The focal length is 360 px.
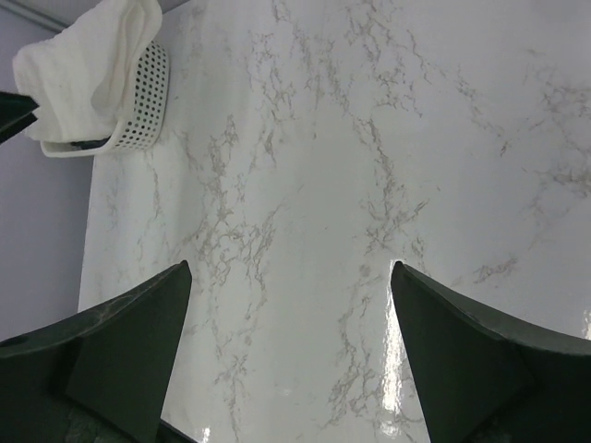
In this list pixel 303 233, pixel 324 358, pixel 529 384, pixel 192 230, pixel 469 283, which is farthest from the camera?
pixel 192 230

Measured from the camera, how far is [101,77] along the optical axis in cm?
52.3

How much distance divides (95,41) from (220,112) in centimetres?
31.9

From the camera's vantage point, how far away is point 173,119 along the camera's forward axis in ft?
2.032

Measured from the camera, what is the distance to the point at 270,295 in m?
0.459

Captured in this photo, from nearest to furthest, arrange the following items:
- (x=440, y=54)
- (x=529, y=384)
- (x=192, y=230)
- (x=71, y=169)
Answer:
(x=529, y=384) → (x=440, y=54) → (x=192, y=230) → (x=71, y=169)

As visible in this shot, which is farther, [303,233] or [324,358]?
[303,233]

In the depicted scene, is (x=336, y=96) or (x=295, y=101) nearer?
(x=336, y=96)

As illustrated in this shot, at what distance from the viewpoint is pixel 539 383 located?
6.1cm

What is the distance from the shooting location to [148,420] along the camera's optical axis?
0.108m

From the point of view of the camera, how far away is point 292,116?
461 mm

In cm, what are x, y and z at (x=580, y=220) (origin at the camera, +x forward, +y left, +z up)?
(27.8, -22.4, 0.2)

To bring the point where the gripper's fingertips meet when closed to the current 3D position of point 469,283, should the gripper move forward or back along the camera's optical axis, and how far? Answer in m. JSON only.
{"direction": "forward", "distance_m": 0.173}

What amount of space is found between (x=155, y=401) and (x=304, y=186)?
1.138 ft

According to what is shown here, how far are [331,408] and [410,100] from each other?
0.341 metres

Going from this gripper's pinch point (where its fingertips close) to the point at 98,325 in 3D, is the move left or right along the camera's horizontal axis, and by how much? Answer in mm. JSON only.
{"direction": "left", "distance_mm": 45}

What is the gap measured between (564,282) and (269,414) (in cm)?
35.1

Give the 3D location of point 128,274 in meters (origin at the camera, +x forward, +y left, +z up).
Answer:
(0.663, 0.305, -0.096)

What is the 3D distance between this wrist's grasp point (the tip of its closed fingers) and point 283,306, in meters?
0.308

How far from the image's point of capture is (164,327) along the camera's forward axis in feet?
0.398

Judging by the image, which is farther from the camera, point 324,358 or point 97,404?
point 324,358

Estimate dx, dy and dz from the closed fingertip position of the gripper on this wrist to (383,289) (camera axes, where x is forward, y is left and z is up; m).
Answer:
(0.221, -0.094, -0.048)

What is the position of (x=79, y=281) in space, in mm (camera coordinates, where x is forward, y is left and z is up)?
(833, 498, -137)

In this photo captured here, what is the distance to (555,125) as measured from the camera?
0.962ft

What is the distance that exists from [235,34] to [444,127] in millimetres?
360

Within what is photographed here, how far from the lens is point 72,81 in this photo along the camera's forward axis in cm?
71.1

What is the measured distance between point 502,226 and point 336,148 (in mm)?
192
